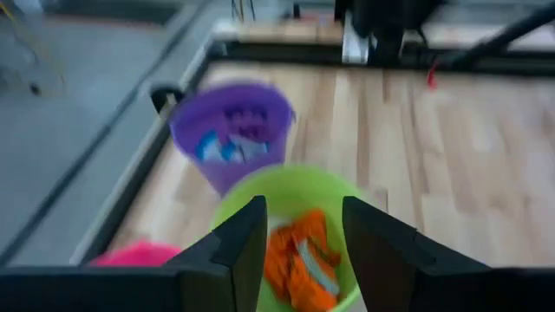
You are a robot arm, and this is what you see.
Question: Two claims: the purple cup located at [199, 117] is to the left of the green cup located at [299, 189], or the purple cup located at [199, 117] is to the right of the green cup located at [299, 189], from the camera's view. Which direction appears in the true claim: left or right?
Answer: left

Question: Turning the picture a quarter turn counterclockwise, is the purple cup located at [199, 117] then above or below the green cup located at [299, 189]?
Answer: below

Question: Suppose you tipped the photo onto its side so its top edge faced right. Which of the green cup located at [299, 189] or the purple cup located at [199, 117] would sit nearer the left edge?
Answer: the green cup

